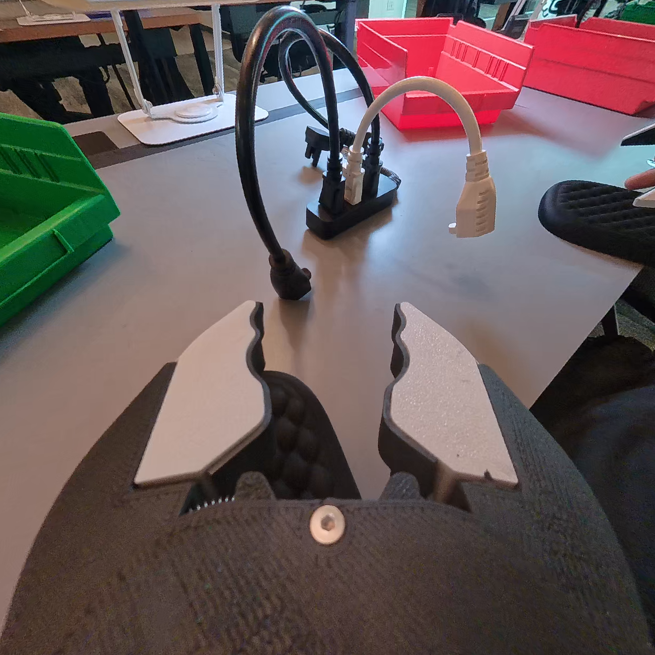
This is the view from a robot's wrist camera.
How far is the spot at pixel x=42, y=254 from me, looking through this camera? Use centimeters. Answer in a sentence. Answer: The depth of the spot at pixel x=42, y=254 is 24.0 centimeters.
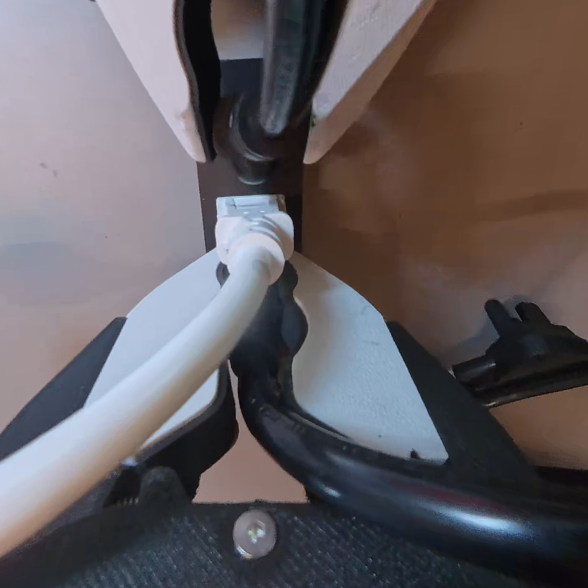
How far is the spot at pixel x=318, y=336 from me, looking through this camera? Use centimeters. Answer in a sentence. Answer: The depth of the spot at pixel x=318, y=336 is 9.1 centimeters.
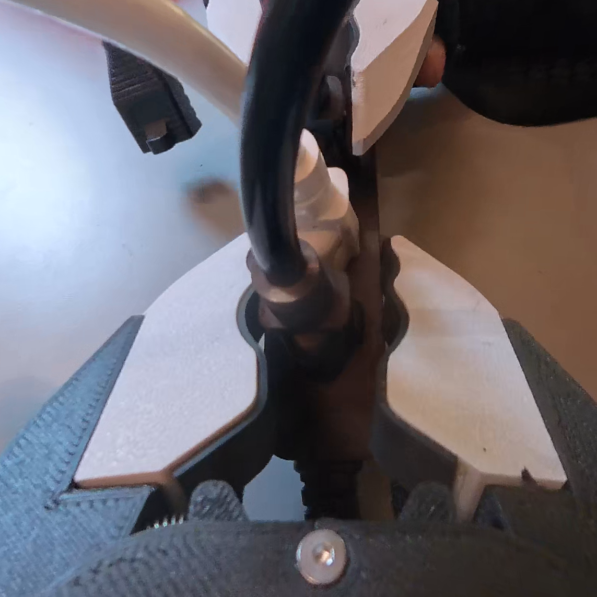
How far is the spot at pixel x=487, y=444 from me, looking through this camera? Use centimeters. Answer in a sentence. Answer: The depth of the spot at pixel x=487, y=444 is 6.7 centimeters.
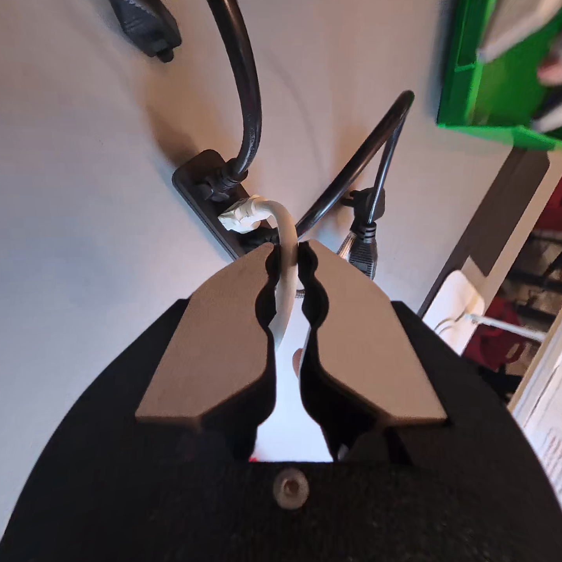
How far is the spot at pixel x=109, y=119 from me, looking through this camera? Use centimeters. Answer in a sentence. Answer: The depth of the spot at pixel x=109, y=119 is 22.5 centimeters.
